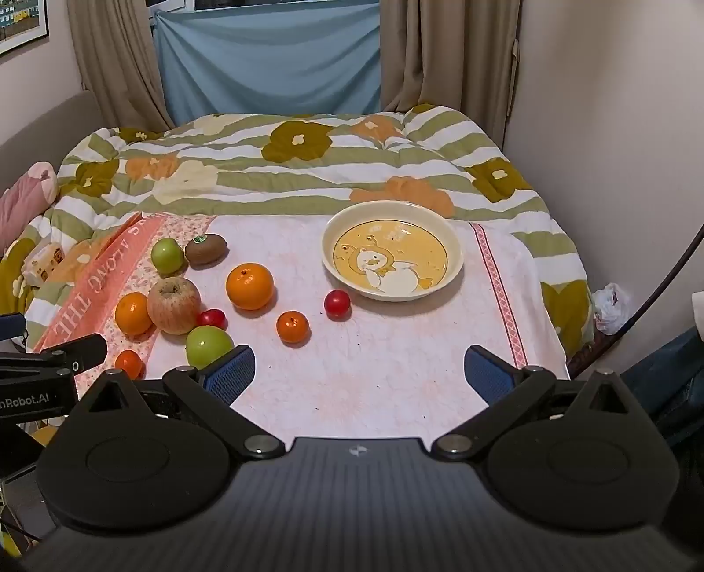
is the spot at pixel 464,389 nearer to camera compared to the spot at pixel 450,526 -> Nope
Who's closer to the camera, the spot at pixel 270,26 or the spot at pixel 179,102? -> The spot at pixel 270,26
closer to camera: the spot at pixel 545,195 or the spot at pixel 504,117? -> The spot at pixel 545,195
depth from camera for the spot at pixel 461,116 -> 1124 millimetres
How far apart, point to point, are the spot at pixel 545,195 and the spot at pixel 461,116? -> 460 millimetres
